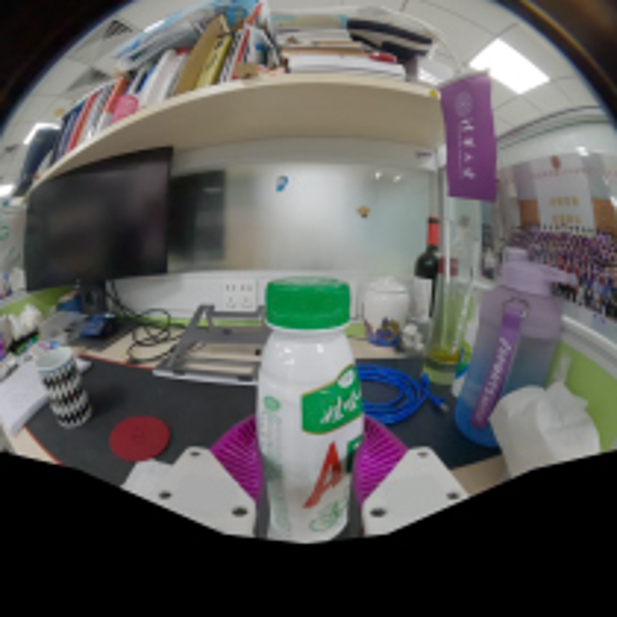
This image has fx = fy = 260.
Locate the dark monitor and estimate the distance from the camera (centimetres).
=> x=101, y=213, 44.0 cm
distance from camera to the point at x=395, y=330?
=> approx. 49.5 cm
Camera-to-point at x=186, y=321 range?
=> approx. 61.2 cm
What's the distance from my viewpoint to the tall purple bottle?
=> approx. 18.5 cm
The point at x=304, y=345 from the white plastic bottle at x=307, y=395, distance?
=> approx. 1.9 cm
